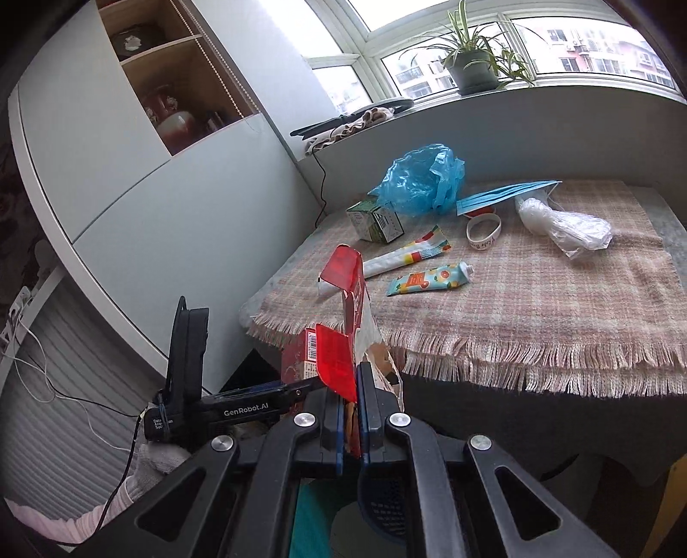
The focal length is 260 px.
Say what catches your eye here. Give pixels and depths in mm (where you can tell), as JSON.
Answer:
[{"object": "white wristband", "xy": [483, 230]}, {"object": "clear plastic wrap", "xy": [563, 225]}, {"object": "flattened red carton", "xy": [348, 309]}, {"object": "green milk carton", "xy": [376, 221], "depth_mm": 405}, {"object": "potted plant", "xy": [475, 65]}, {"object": "blue mesh bin", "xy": [382, 502]}]

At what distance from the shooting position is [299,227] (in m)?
0.748

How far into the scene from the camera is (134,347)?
1.399 ft

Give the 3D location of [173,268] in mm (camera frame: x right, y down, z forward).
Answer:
(-388, -67, 501)

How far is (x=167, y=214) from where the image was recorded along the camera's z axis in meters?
0.475

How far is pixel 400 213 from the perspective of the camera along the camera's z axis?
410mm

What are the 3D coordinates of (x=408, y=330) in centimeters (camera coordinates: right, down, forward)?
(6.5, 3.4, 26.8)

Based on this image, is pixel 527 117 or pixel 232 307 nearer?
pixel 527 117

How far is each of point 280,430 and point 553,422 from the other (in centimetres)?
23.7

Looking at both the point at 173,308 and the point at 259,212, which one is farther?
the point at 259,212

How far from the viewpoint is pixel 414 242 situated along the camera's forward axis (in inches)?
14.53

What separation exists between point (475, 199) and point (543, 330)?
0.251 metres

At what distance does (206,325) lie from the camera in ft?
0.653

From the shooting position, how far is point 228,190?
0.578 m

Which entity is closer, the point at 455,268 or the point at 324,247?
the point at 455,268

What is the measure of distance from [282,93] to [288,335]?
74.4 centimetres

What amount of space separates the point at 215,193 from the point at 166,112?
16.93 inches

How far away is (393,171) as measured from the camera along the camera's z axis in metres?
0.411
